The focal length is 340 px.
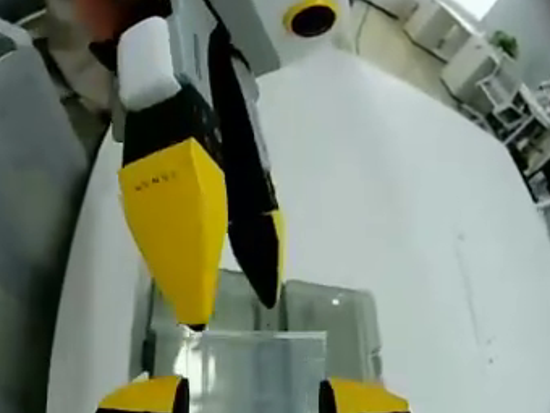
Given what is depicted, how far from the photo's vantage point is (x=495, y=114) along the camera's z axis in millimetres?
2786

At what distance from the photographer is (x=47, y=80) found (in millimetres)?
240

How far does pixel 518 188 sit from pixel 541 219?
0.140 meters

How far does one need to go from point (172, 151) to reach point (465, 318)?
0.523m

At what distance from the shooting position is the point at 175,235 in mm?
88

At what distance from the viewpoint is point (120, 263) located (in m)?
0.292

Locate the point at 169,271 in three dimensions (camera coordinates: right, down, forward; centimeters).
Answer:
(-2.8, 1.7, 8.8)

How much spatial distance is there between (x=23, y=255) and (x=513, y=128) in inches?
149.81

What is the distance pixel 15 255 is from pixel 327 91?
56.9cm

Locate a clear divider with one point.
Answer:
(254, 378)

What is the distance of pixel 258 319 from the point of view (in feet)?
1.038

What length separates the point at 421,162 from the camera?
634 millimetres

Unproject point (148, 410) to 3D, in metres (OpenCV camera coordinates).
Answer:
(-0.034, 0.054, 0.076)

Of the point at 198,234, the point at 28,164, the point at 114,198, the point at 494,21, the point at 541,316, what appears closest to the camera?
the point at 198,234

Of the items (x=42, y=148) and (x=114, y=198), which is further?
(x=114, y=198)

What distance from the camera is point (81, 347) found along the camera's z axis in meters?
0.236

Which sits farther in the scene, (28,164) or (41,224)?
(41,224)

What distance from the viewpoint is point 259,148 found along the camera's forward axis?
18.6 centimetres
